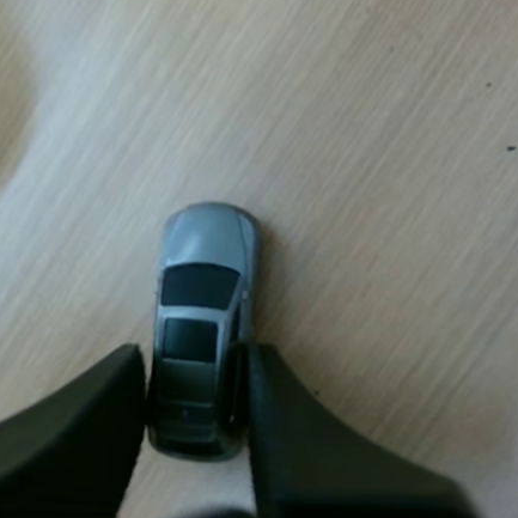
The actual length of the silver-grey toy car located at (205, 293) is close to 6 cm.
